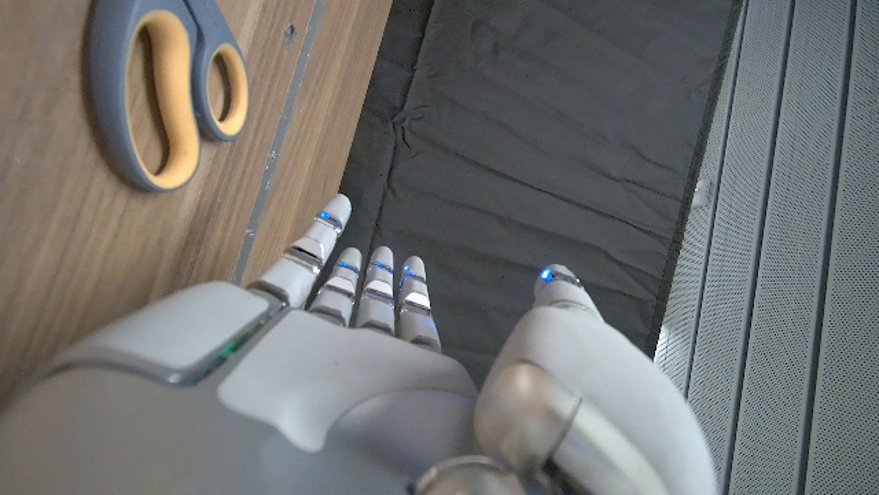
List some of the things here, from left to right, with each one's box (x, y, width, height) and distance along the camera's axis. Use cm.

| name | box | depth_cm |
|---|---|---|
| gray orange scissors | [88, 0, 161, 191] | 12.6 |
| black cloth | [339, 0, 399, 382] | 70.2 |

